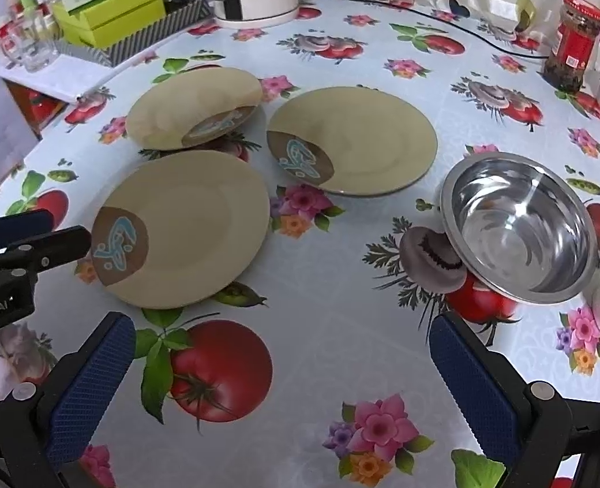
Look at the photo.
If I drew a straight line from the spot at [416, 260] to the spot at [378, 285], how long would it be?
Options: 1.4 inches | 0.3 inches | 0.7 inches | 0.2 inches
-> 1.4 inches
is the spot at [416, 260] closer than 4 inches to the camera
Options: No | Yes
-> No
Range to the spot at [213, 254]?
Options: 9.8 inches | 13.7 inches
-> 9.8 inches
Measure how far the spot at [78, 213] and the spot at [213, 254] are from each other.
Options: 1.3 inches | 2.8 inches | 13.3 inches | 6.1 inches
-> 6.1 inches
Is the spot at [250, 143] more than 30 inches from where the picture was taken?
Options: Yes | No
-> No
